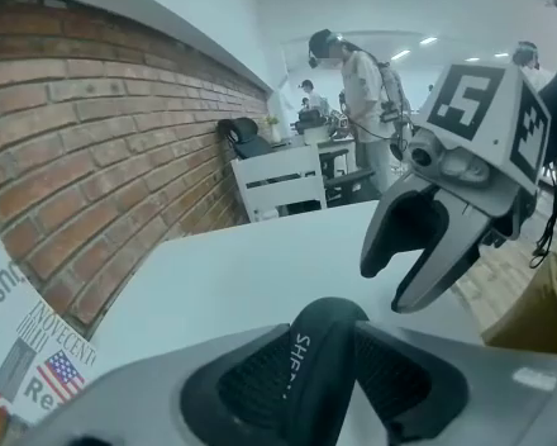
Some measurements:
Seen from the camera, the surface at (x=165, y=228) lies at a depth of 56.3 cm.
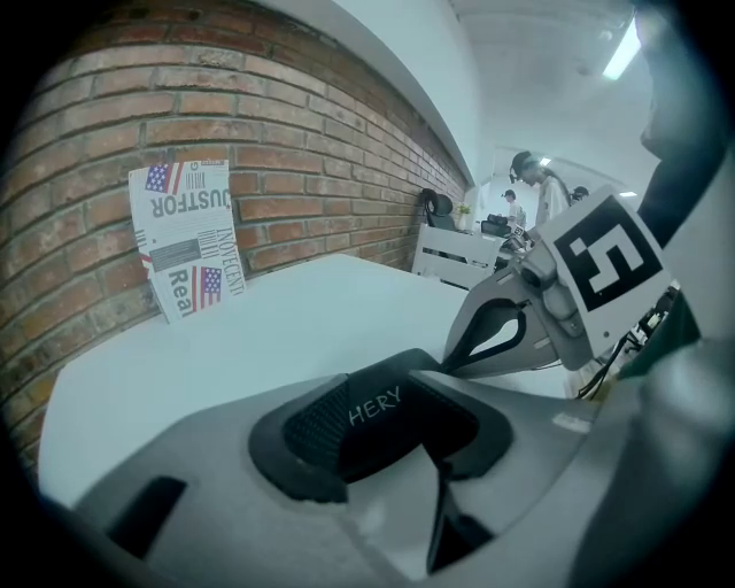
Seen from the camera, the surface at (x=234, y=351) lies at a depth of 18.6 cm.
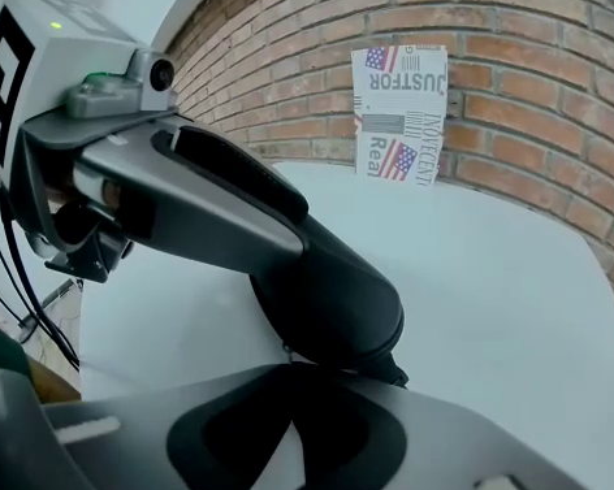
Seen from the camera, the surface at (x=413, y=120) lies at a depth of 31.1 cm.
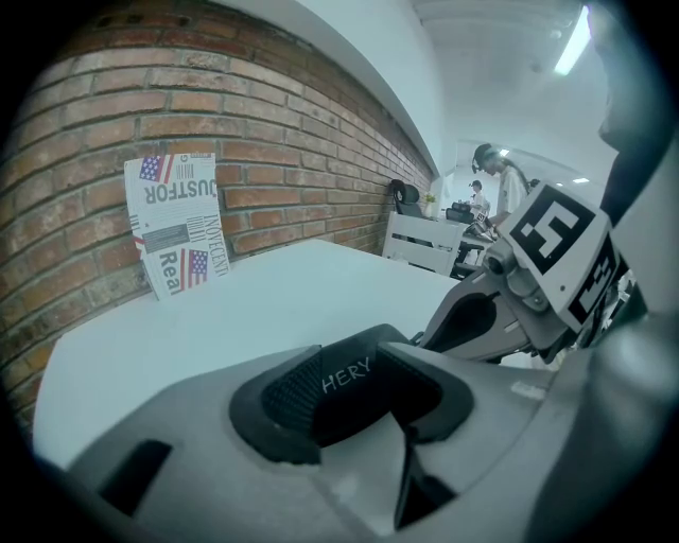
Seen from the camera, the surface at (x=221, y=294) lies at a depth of 25.2 cm.
